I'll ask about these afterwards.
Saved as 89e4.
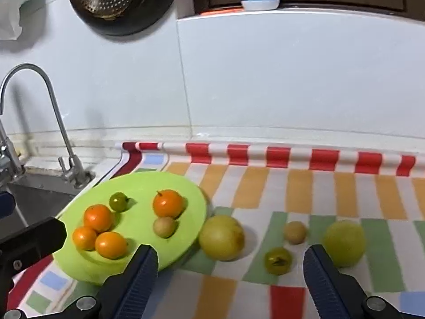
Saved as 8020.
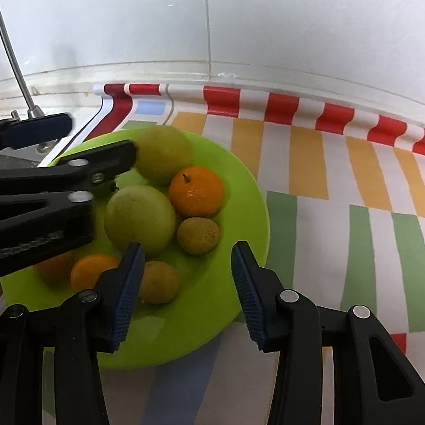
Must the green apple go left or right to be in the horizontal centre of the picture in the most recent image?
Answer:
Right.
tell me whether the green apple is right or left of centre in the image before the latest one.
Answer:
Right.
